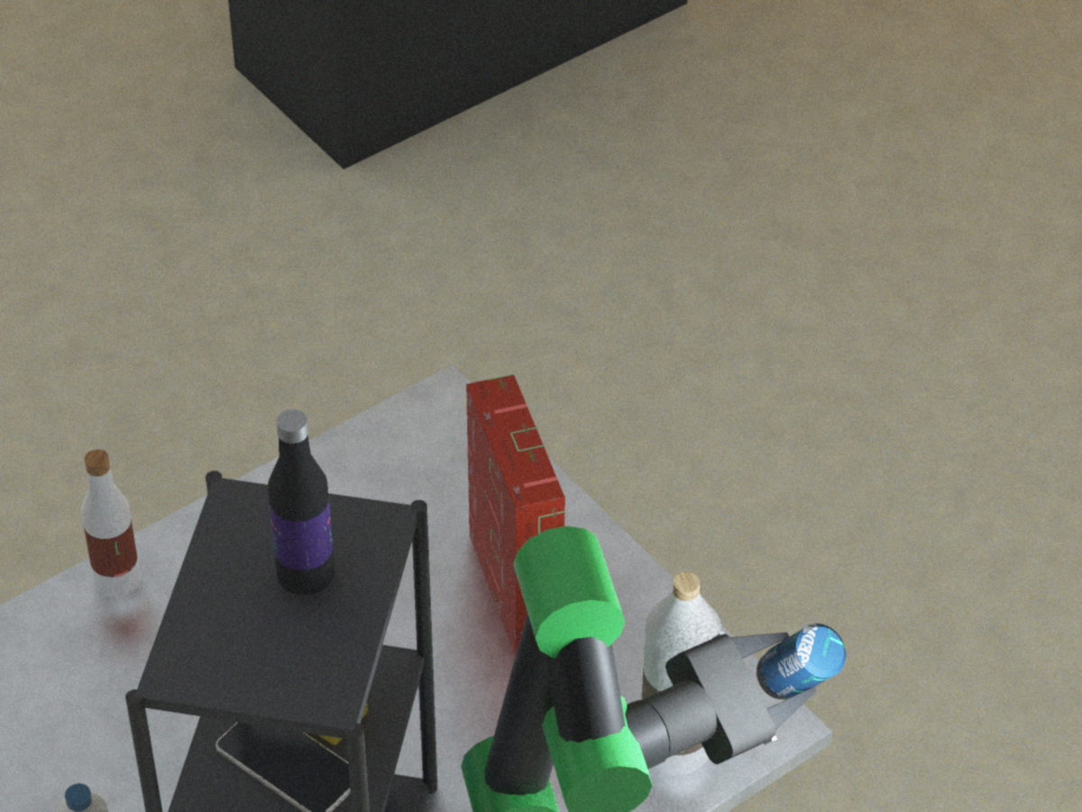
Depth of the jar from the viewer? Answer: 9.6 ft.
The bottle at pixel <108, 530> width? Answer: 0.2 ft.
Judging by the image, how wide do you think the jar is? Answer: 0.2 ft.
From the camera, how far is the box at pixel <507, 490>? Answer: 10.3 ft.
